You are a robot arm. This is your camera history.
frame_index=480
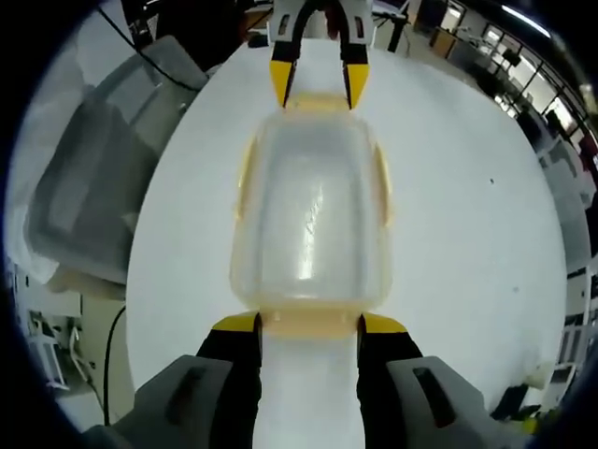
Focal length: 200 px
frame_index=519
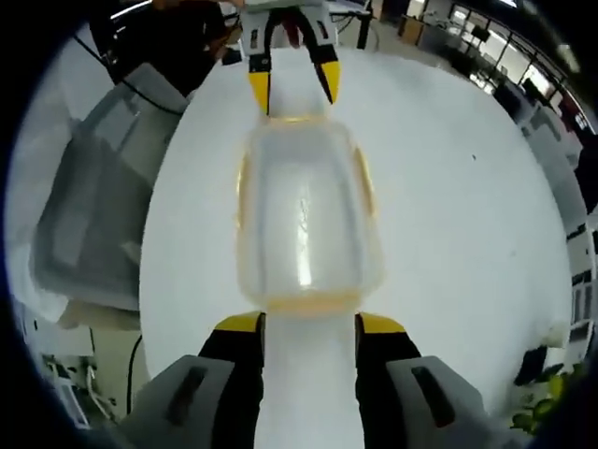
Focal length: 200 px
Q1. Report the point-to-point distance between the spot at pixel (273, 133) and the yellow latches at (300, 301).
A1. roughly 23.6 cm

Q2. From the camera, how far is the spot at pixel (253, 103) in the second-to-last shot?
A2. roughly 27.1 cm

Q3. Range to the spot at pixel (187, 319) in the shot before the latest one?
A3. roughly 16.9 cm

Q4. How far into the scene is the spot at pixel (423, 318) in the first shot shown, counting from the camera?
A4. roughly 17.7 cm

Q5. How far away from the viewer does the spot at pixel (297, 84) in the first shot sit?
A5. roughly 29.2 cm

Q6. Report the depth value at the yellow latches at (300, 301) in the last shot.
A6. roughly 19.4 cm

